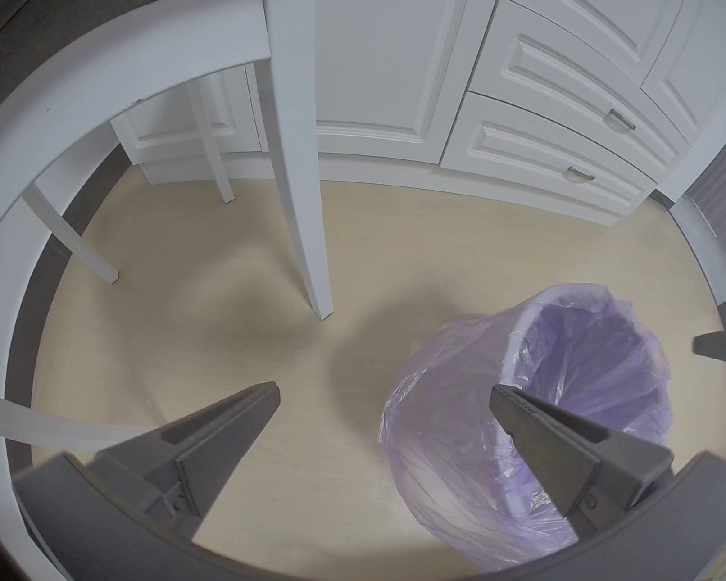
> Depth of point x=374, y=337 from the viewer, in m? Tell me briefly.
Point x=374, y=337 is at a depth of 0.380 m.
> Guess how far point x=371, y=463 is from the lens. (Unit: m) Tell me briefly.
The z-distance from the camera to point x=371, y=463 is 0.296 m.
> Find the depth of point x=492, y=258. (Unit: m) Tell me briefly.
Relative to the camera, point x=492, y=258 sits at a depth of 0.470 m.
> depth from camera for point x=568, y=203
(Unit: m) Tell me briefly.
Relative to the camera, point x=568, y=203 sits at a depth of 0.524 m.
> Give the depth of point x=198, y=229 relative to the camera. (Unit: m) Tell me briefly.
Along the camera's viewing axis, point x=198, y=229 is 0.450 m out.
